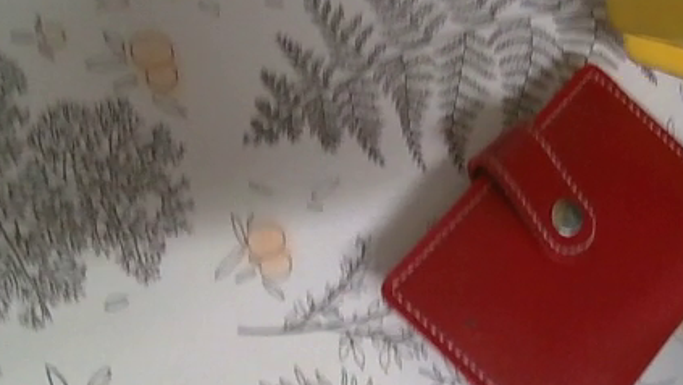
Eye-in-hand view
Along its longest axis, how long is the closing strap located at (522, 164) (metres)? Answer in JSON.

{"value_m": 0.040}

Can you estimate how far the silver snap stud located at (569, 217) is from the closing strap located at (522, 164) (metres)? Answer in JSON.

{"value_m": 0.020}

